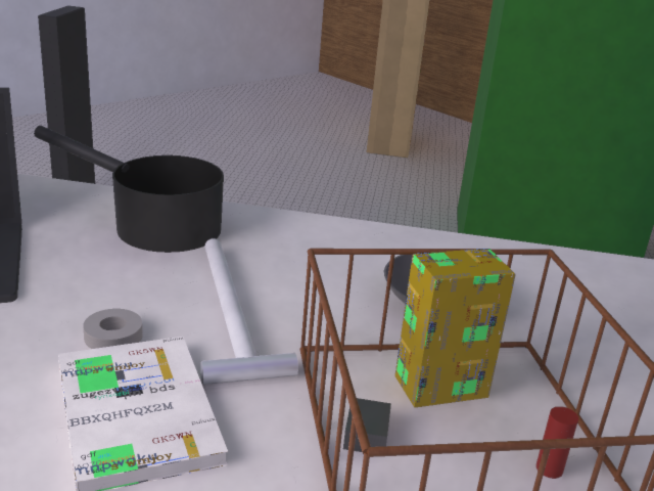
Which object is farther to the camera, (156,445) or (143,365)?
(143,365)

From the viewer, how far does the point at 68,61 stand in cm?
273.4

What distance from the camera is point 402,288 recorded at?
108.2 cm

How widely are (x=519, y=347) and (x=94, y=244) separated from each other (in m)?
0.64

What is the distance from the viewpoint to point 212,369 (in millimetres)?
853

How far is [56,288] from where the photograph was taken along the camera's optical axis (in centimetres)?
102.5

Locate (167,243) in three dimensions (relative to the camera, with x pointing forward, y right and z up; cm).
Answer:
(113.8, -24.2, 0.2)

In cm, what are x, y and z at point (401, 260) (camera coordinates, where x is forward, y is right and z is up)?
(111.0, 10.9, -2.2)

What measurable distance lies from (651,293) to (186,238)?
715 mm

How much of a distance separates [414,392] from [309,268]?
18.6 cm

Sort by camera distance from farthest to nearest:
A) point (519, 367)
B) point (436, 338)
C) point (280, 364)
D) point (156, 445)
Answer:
point (519, 367) → point (280, 364) → point (436, 338) → point (156, 445)

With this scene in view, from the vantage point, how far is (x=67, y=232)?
1177 millimetres

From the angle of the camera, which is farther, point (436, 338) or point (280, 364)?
point (280, 364)

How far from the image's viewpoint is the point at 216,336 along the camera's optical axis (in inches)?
37.60

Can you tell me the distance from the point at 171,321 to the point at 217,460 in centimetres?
27.2

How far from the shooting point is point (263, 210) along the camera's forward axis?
131.3 centimetres

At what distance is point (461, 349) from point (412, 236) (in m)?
0.45

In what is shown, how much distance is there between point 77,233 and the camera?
117.7cm

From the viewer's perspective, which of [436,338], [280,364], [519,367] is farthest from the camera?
[519,367]

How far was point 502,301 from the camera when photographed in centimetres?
82.3

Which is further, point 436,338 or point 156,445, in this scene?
point 436,338

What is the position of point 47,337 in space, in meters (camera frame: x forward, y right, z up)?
(0.924, -0.343, -0.112)

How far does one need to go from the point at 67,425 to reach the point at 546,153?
2214 millimetres
